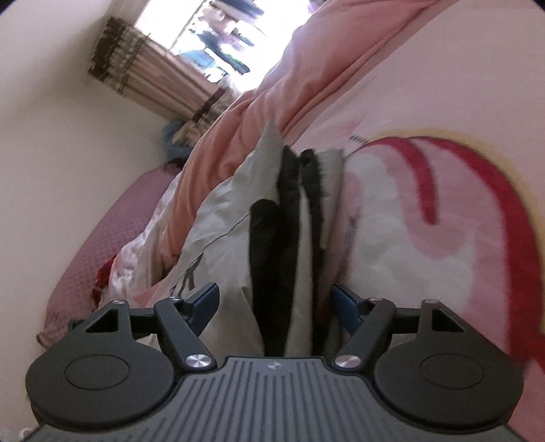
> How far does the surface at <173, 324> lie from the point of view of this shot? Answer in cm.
7.4
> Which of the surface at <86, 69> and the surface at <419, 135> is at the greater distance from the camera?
surface at <86, 69>
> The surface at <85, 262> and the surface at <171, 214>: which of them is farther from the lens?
surface at <85, 262>
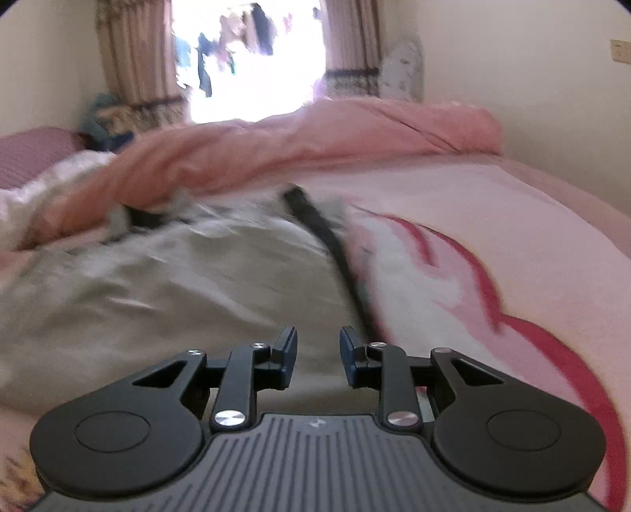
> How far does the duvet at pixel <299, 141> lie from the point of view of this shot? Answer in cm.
66.8
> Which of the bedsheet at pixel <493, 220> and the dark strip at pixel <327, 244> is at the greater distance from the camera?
bedsheet
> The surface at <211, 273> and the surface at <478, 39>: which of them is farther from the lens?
surface at <478, 39>
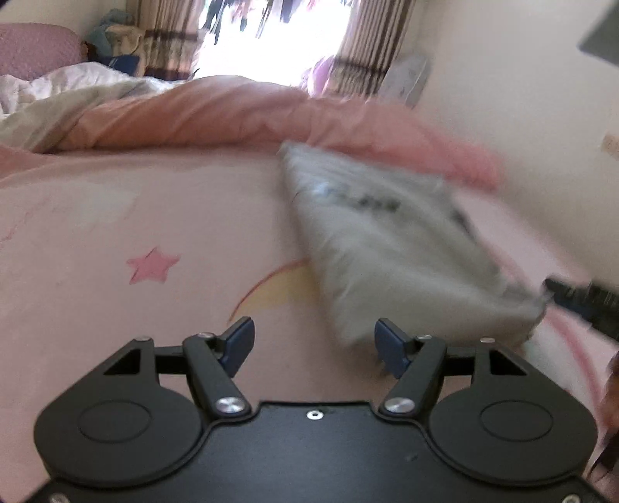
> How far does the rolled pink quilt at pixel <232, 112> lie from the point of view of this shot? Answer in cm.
59.1
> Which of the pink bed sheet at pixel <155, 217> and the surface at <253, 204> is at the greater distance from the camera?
surface at <253, 204>
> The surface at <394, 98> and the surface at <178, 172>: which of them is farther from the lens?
surface at <394, 98>
